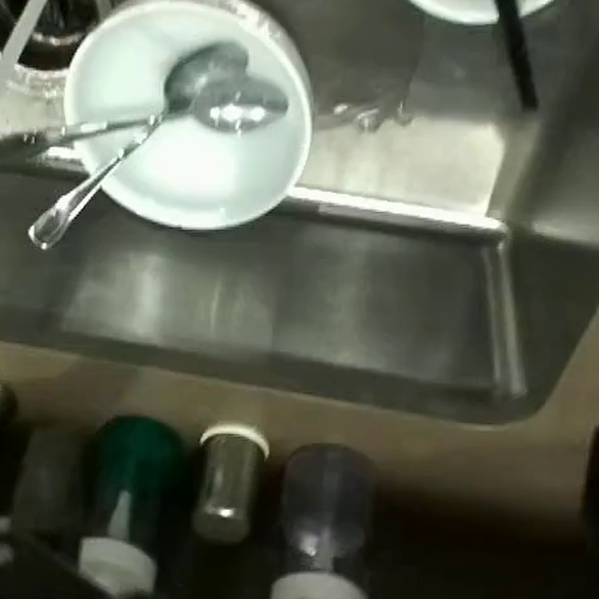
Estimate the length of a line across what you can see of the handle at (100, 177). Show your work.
Physical size ≈ 10.8 cm
Edge pixels: (34, 243), (149, 129)
Size in pixels = √((149 - 34)² + (243 - 129)²) = 162 px
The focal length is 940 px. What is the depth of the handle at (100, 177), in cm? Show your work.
Distance = focal length × physical size / size in pixels = 940 × 10.8 / 162 = 62.7 cm
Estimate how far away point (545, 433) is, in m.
0.542
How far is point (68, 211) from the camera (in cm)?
63.3
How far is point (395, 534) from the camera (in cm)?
62.7
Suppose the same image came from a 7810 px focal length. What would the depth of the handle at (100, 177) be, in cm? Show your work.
Distance = focal length × physical size / size in pixels = 7810 × 10.8 / 162 = 520.7 cm
